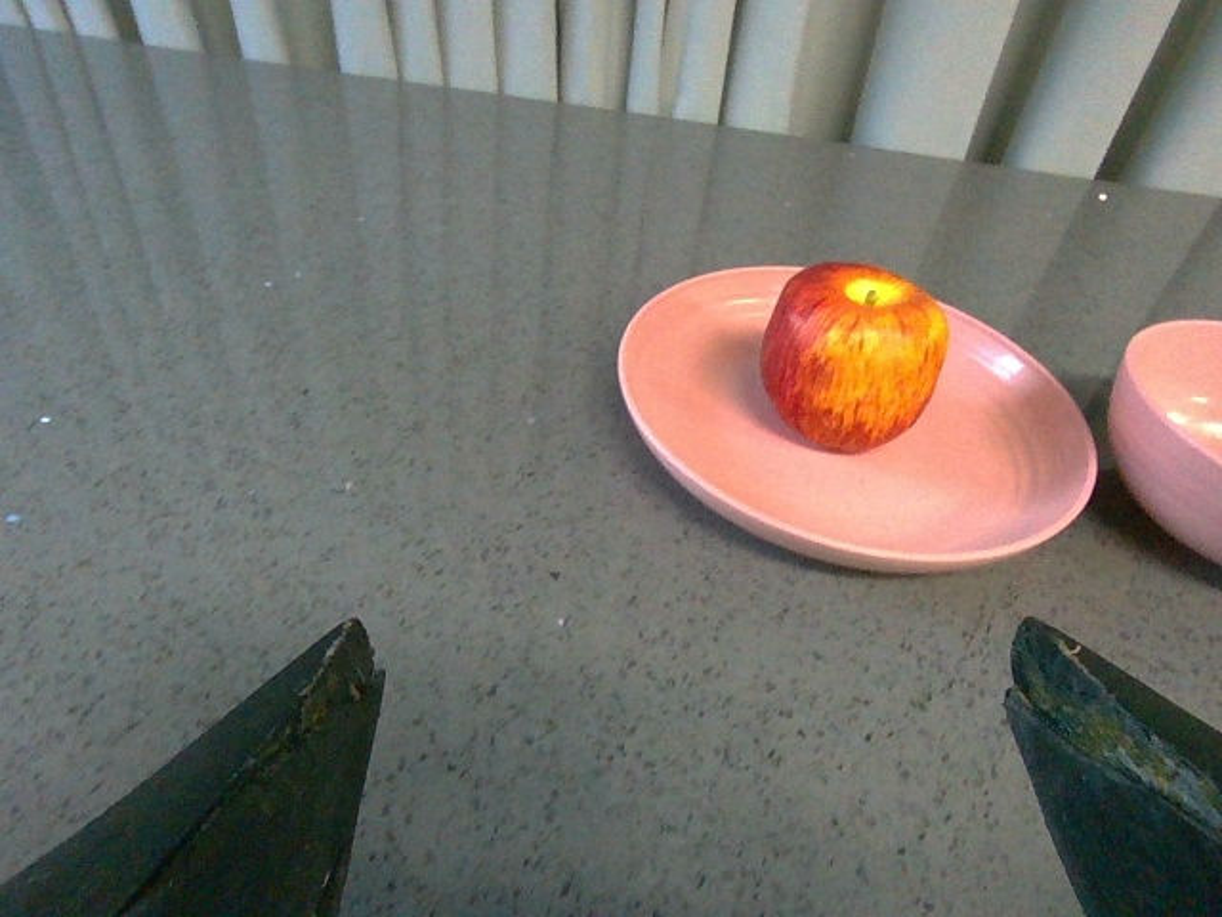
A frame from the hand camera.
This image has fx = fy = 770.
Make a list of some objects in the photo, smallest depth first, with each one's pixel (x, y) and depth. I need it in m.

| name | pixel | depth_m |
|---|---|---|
| pink bowl | [1165, 419] | 0.267 |
| red apple | [852, 356] | 0.279 |
| pink plate | [1001, 459] | 0.320 |

